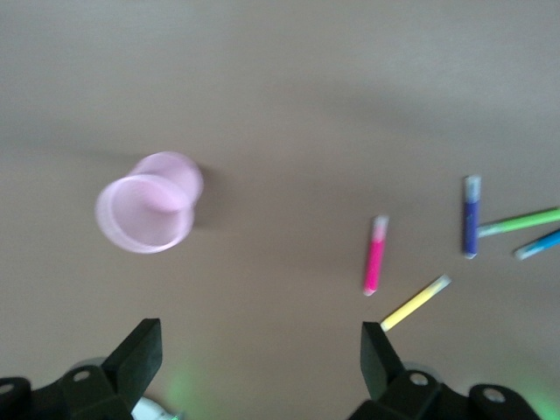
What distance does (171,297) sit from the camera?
1.718 ft

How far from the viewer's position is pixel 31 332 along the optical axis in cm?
53.8

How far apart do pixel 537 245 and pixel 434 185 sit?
0.680ft

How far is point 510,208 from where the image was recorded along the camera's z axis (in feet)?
1.60

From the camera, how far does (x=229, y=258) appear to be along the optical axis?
1.636 ft

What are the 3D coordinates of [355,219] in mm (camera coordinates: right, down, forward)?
(104, 8, 483)

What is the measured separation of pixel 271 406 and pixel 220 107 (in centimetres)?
55.9

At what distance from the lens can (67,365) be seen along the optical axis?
57.4 centimetres

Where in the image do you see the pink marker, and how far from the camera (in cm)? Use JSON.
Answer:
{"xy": [374, 268], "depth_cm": 51.0}

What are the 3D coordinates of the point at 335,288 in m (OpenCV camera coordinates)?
(0.084, 0.117, 0.534)

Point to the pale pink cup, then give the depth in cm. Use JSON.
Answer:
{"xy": [145, 213], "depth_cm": 42.8}

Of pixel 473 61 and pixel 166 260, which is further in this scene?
pixel 166 260

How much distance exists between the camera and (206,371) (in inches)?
23.55

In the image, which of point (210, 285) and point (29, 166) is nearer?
point (29, 166)

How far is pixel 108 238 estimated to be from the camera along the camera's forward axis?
0.47m

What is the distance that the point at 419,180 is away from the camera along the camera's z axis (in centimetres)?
46.2

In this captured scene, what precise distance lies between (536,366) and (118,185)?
786 millimetres

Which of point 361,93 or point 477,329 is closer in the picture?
point 361,93

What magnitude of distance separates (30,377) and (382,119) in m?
0.71
